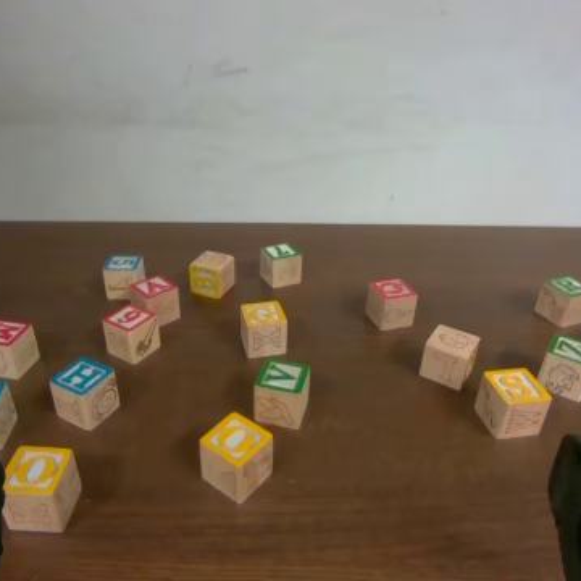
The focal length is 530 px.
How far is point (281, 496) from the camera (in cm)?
29.6
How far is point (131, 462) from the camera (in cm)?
31.6
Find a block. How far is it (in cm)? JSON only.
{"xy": [236, 446], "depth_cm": 28.7}
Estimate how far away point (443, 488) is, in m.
0.301
